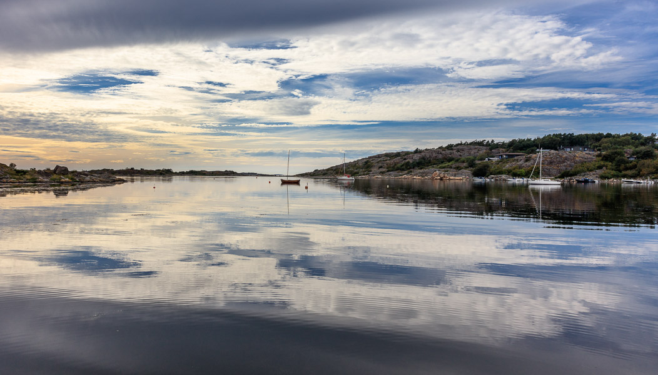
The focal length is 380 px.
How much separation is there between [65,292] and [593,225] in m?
26.8

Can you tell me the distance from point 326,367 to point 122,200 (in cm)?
4050

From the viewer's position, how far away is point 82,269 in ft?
38.7

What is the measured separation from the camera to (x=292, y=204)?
39.4 meters

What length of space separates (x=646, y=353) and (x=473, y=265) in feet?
21.2

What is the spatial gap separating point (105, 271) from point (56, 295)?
7.51ft

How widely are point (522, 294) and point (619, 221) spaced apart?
2126 centimetres

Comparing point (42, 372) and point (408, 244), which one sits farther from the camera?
point (408, 244)

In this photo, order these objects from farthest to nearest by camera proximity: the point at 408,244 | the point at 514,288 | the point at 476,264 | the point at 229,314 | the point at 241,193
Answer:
the point at 241,193, the point at 408,244, the point at 476,264, the point at 514,288, the point at 229,314

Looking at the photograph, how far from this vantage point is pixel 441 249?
15.7 metres

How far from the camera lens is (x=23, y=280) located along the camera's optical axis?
34.5ft

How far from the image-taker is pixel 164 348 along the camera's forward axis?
6547 millimetres

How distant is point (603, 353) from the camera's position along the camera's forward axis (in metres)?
6.68

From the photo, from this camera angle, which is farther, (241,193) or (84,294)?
(241,193)

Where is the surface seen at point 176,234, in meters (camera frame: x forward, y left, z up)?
(18.84, 7.54, -2.33)

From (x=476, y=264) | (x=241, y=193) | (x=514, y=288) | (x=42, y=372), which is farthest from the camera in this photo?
(x=241, y=193)

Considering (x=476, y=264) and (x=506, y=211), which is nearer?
(x=476, y=264)

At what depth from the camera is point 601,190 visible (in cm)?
6988

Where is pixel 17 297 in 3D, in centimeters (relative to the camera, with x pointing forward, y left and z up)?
(911, 742, -263)

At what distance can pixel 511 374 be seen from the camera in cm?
593

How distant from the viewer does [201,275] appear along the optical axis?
36.7ft

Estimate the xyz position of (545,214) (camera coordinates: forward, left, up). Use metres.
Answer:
(30.09, -17.06, -2.14)

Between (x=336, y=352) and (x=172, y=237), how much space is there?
1385cm
